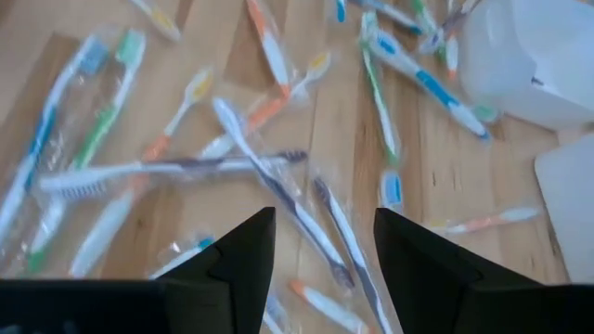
in-hand camera vertical offset from the gripper axis to the blue-and-white toothbrush seen at column 386, row 49 = 6 centimetres up
the green toothbrush seen at column 133, row 43 gripper-relative location = 14 centimetres left, 7 centimetres up, 16 centimetres forward
the blue-and-white toothbrush seen at column 386, row 49 lateral side relative to the gripper = Right
